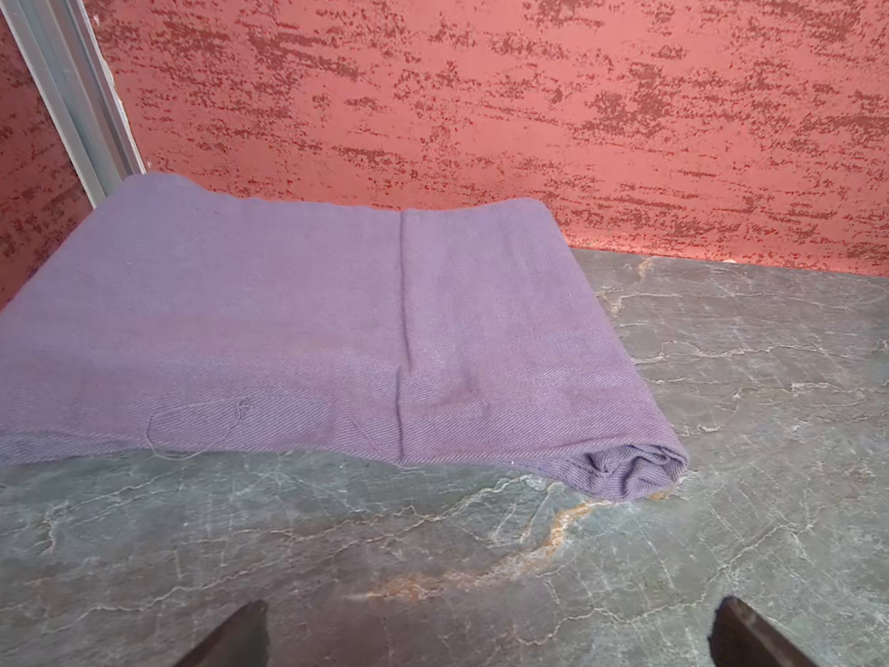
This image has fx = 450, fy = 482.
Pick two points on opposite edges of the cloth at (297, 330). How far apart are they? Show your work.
Physical size: about 33.1 cm
Edge pixels: (0, 314), (624, 349)
Size in pixels = sqrt((624 - 0)^2 + (349 - 314)^2) = 625 px
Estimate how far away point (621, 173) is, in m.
0.41
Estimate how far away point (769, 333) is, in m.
0.36
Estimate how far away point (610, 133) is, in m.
0.39
